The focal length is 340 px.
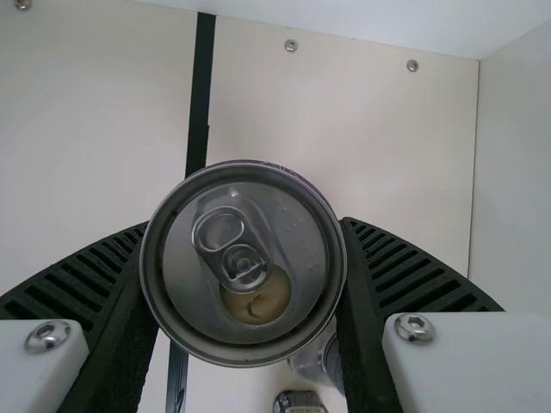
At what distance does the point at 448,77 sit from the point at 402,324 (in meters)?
0.40

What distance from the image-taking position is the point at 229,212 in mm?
88

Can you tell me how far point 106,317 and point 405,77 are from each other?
39.1 cm

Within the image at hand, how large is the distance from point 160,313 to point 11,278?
30.5 centimetres

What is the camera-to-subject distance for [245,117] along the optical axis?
0.34 meters

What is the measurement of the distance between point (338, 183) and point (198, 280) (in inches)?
11.29

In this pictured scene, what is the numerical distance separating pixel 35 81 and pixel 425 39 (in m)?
0.39

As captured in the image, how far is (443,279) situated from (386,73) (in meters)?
0.34

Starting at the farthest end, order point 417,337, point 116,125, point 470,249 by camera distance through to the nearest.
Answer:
1. point 470,249
2. point 116,125
3. point 417,337

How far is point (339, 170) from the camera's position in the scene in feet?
1.18

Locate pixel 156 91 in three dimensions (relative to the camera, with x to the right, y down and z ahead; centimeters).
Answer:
(-11.8, -11.2, 33.1)

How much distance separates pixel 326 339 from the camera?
0.20 meters

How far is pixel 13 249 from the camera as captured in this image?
12.06 inches

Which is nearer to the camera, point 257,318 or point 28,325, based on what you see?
point 28,325

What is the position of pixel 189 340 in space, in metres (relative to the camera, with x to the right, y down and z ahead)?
(-0.023, 0.035, 0.089)

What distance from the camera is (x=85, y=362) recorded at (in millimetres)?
66

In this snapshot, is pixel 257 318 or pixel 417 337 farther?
pixel 257 318

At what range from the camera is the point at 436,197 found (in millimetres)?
379

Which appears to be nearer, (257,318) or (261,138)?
(257,318)

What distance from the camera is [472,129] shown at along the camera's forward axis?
15.31 inches

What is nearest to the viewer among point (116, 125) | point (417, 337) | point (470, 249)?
point (417, 337)

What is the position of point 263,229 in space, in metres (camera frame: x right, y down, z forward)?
(-0.003, 0.006, 0.090)

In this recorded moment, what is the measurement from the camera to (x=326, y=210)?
0.09m
